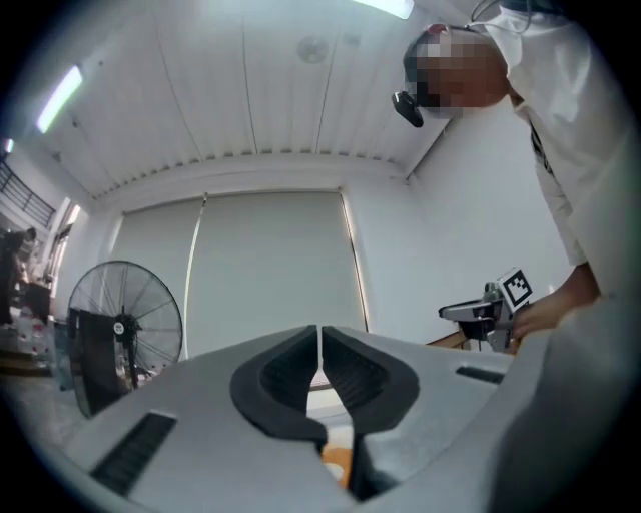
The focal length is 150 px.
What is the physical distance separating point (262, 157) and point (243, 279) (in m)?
1.593

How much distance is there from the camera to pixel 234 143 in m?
1.508

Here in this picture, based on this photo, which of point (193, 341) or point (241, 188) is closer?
point (193, 341)

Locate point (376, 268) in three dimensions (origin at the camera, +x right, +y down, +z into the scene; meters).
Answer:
(0.573, 0.149, 1.493)

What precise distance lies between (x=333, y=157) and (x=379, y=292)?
1.799 metres

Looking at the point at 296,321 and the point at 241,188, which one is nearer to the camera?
the point at 296,321

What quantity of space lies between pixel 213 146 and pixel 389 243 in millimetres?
2519

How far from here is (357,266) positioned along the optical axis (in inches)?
66.77

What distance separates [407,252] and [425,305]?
2.009ft

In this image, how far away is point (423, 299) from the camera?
1.397 metres

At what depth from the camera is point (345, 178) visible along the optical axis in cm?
197.5

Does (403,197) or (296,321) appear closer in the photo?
(296,321)

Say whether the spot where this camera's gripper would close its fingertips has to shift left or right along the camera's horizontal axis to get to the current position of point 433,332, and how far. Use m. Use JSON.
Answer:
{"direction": "right", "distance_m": 1.167}

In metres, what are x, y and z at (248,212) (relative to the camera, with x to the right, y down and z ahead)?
(-0.939, -0.535, 1.842)

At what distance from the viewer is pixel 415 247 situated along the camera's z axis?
1647mm

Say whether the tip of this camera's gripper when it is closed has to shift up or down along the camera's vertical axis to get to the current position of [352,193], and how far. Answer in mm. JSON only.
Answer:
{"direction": "up", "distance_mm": 835}

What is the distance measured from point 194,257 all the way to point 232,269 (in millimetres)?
580

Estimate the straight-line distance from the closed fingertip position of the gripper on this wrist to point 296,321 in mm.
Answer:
1451

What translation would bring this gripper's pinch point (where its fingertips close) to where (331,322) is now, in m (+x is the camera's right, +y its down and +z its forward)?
(0.099, 0.632, 1.314)

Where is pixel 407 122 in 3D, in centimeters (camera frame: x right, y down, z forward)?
(105.2, -158.9, 133.5)

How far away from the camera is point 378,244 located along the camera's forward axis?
1605 millimetres

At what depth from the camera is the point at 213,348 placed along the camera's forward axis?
1190 mm

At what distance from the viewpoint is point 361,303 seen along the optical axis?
1527 mm

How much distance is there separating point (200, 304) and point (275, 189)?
1.686 meters

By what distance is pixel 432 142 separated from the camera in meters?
1.390
